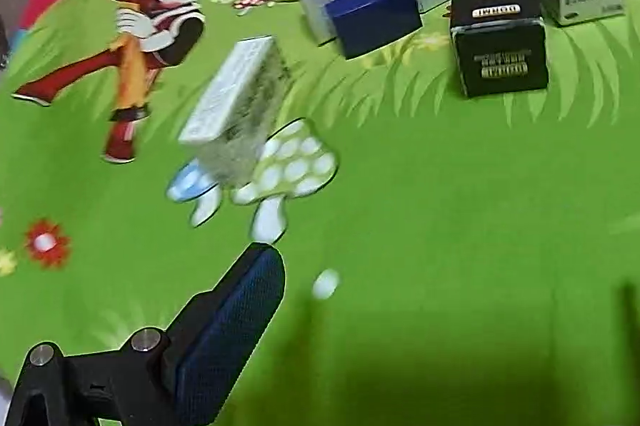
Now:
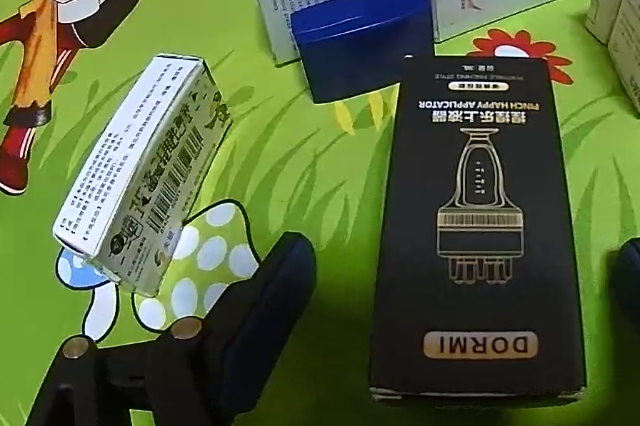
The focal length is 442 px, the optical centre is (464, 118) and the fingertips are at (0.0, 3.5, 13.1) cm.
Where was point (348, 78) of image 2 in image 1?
[368, 39]
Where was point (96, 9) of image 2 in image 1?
[171, 41]
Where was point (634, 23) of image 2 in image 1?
out of view
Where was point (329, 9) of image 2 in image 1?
out of view
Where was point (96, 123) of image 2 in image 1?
[189, 105]
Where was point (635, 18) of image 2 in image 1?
out of view
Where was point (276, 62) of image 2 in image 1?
[318, 43]
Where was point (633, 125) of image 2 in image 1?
[556, 32]
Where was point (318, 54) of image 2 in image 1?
[346, 25]
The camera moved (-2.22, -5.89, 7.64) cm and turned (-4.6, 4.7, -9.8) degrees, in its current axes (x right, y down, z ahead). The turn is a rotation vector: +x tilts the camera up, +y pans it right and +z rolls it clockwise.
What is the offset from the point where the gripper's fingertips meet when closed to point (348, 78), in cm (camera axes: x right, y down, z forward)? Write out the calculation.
In image 1: (368, 39)
Lens distortion: small
Corrected for the turn = (368, 39) rotated by (4.6, -4.7, 9.8) degrees = (346, -19)
Shift in y = -19 - 78 = -97 px
Pixels from centre = -19 - 118 = -137 px
Depth = (focal length × move down - pixels from centre × move ahead) / shift = (442 × (-5.89) - (-137) × 7.64) / (-97) = (-2603.38 - (-1046.68)) / (-97) = -1556.7 / (-97) = 16.0 cm
Right of the camera = (x - centre x) × depth / focal length = (348 - 464) × 16.0 / 442 = -4.2 cm
Down from the camera = (y - centre y) × depth / focal length = (78 - 118) × 16.0 / 442 = -1.4 cm
Offset = (right, down, depth) - fingertips = (-4.2, -1.4, 16.0) - (0.0, 3.5, 13.1) = (-4.2, -4.9, 2.9) cm
Would closing now pinch that exact spot? no
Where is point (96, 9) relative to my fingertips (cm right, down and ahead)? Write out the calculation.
In image 1: (171, 41)
Lens distortion: noticeable, but triangulation still works here
Corrected for the turn = (171, 41) rotated by (4.6, -4.7, 9.8) degrees = (131, -58)
Shift in y = -58 - 9 = -67 px
Pixels from centre = -58 - 118 = -176 px
Depth = (focal length × move down - pixels from centre × move ahead) / shift = (442 × (-5.89) - (-176) × 7.64) / (-67) = (-2603.38 - (-1344.64)) / (-67) = -1258.74 / (-67) = 18.8 cm
Right of the camera ≈ -21.9 cm
Down from the camera ≈ -6.5 cm
Offset = (right, down, depth) - fingertips = (-21.9, -6.5, 18.8) - (0.0, 3.5, 13.1) = (-21.9, -10.0, 5.7) cm
Would closing now pinch that exact spot? no
